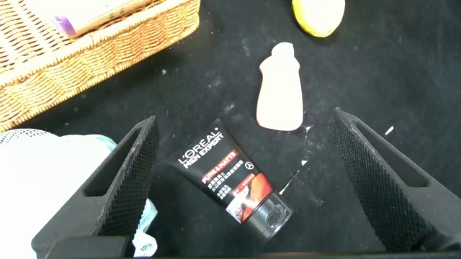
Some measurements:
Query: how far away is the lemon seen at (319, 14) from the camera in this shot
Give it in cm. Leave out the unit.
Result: 31
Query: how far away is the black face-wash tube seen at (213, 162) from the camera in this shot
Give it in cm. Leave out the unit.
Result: 24
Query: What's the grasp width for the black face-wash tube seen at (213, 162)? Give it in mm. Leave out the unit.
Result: 51
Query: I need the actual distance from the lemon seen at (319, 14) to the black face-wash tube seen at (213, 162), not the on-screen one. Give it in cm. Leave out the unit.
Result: 25
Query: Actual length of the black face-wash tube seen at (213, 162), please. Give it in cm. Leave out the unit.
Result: 12
